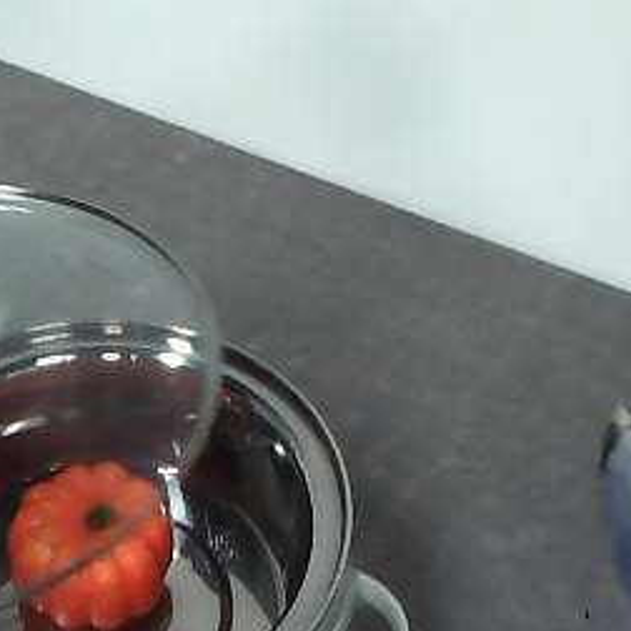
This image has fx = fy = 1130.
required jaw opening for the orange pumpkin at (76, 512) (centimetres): 8
